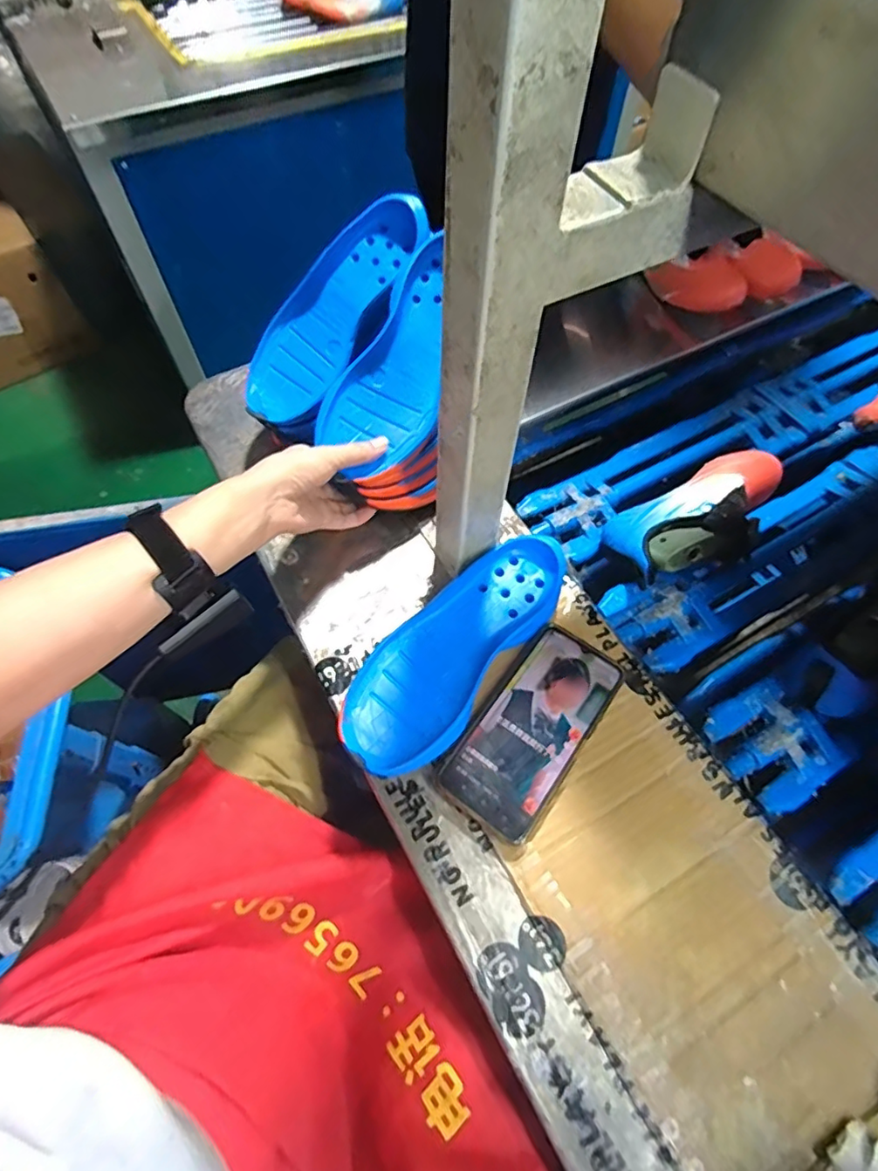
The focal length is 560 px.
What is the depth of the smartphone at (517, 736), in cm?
43.6
